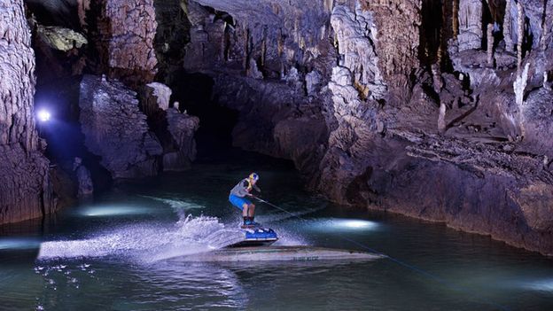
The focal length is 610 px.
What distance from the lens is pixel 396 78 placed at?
1953cm

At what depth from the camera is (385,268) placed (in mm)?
11703

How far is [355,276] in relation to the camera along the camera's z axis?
1109 cm

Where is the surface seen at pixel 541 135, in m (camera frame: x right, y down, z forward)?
(5.77, -0.44, 13.32)

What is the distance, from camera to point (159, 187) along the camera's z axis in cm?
2325

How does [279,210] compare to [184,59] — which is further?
[184,59]

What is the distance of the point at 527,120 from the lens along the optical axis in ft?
45.2

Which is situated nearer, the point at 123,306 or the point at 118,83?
the point at 123,306

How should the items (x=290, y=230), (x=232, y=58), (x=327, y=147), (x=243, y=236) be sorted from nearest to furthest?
(x=243, y=236), (x=290, y=230), (x=327, y=147), (x=232, y=58)

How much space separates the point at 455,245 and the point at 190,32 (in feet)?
96.1

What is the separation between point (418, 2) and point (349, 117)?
435 cm

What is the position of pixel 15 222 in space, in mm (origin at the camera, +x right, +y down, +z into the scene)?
(-6768, 1747, 15836)

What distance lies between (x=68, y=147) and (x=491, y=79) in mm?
15440

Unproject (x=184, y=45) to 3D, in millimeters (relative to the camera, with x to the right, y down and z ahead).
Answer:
(-6018, -7210, 40062)

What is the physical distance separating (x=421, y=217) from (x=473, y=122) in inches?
119

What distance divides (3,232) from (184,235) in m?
4.59

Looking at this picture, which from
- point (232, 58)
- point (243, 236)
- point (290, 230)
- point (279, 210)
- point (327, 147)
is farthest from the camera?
point (232, 58)

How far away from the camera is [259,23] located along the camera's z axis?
34.8 meters

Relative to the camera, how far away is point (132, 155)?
25141 mm

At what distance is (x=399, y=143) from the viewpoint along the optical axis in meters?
18.9

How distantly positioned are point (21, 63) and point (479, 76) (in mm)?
13555

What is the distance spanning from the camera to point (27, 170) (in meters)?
16.1

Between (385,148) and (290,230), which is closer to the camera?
(290,230)
